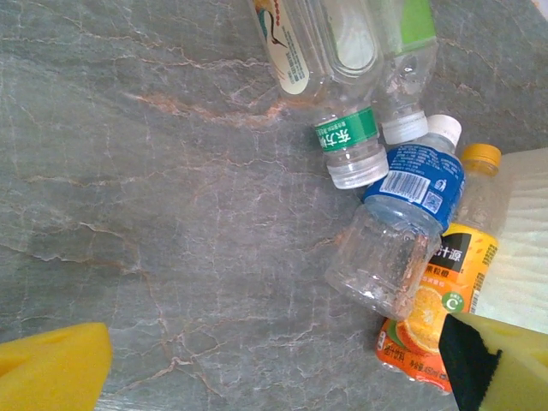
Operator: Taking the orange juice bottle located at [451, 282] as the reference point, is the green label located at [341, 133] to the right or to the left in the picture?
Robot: left
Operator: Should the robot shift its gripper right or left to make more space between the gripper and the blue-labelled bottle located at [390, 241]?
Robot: left
